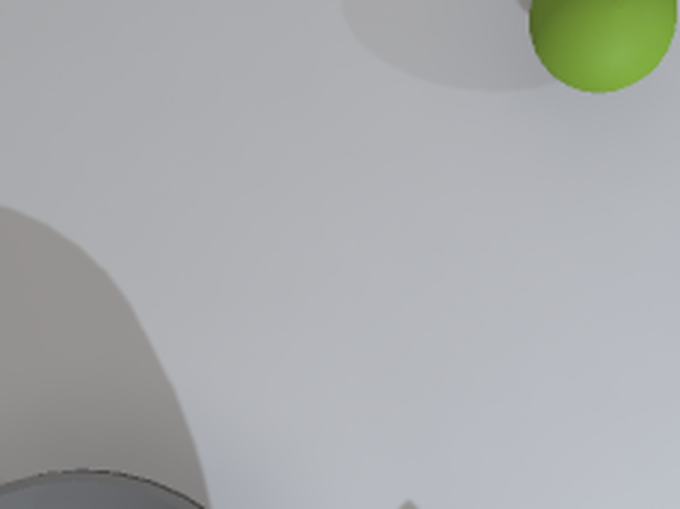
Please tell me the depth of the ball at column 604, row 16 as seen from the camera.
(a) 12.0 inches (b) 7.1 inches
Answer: a
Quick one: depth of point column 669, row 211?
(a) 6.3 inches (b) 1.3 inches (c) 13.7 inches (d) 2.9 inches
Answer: c
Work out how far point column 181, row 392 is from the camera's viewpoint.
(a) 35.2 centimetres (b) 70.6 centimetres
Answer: a
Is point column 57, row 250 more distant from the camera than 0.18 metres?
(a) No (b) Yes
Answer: b
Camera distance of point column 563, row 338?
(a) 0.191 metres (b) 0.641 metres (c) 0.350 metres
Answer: c
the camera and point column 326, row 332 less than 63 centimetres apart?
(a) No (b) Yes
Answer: b
